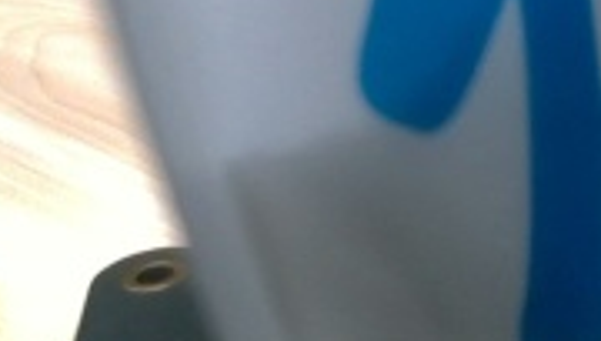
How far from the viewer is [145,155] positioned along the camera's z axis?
0.670 ft

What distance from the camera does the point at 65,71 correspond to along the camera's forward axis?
239mm

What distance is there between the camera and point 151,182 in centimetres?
19.6

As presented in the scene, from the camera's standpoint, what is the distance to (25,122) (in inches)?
8.83

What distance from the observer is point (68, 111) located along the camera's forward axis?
224 millimetres

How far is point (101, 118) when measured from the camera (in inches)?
8.60

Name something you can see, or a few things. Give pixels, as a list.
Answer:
- bag (549, 28)

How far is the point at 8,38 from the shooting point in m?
0.258
